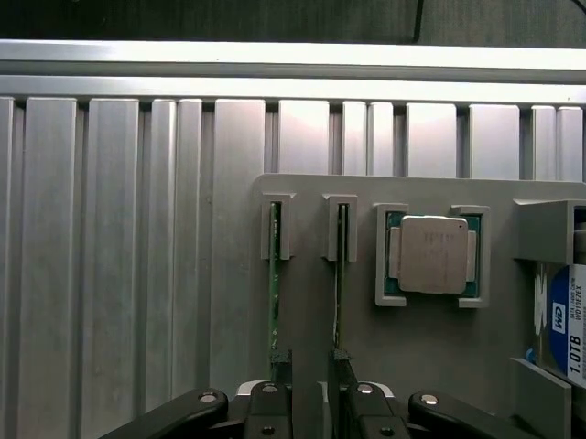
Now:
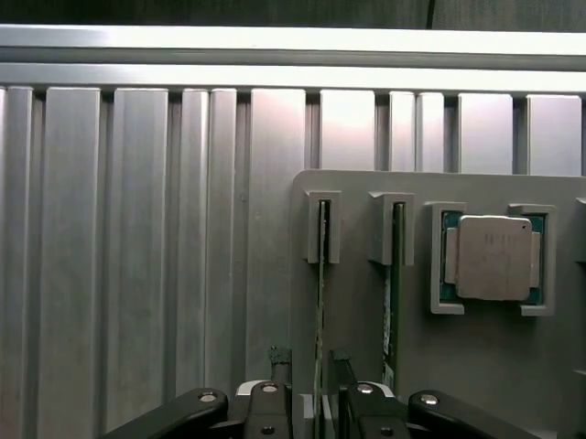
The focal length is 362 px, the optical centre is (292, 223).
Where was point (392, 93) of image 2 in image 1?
[345, 103]
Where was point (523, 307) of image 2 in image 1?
[460, 300]
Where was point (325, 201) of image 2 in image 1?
[276, 203]
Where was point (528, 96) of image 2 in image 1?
[471, 106]
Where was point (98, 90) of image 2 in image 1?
[74, 100]
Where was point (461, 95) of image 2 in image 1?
[408, 105]
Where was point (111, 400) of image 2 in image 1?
[85, 385]
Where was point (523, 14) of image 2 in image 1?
[510, 18]
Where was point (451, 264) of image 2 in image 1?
[394, 261]
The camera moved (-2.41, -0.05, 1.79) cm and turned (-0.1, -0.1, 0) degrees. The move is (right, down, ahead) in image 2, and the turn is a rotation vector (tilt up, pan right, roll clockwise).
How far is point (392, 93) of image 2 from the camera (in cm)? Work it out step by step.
In image 1: (345, 103)
Lens distortion: small
With the camera's turn undone = (345, 103) rotated by (0.1, 0.1, 0) degrees = (346, 102)
Shift in x = 346 - 392 = -46 px
Pixels from centre = 346 - 292 = 54 px
Depth = (focal length · move right - pixels from centre · move ahead) / shift = (362 · (-2.41) - 54 · 1.79) / (-46) = (-872.42 - 96.66) / (-46) = -969.08 / (-46) = 21.1 cm
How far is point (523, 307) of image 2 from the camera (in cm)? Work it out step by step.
In image 1: (460, 300)
Lens distortion: small
With the camera's turn undone = (460, 300) rotated by (0.1, 0.1, 0) degrees = (461, 299)
Shift in x = 461 - 523 = -62 px
Pixels from centre = 461 - 292 = 169 px
Depth = (focal length · move right - pixels from centre · move ahead) / shift = (362 · (-2.41) - 169 · 1.79) / (-62) = (-872.42 - 302.51) / (-62) = -1174.93 / (-62) = 19.0 cm
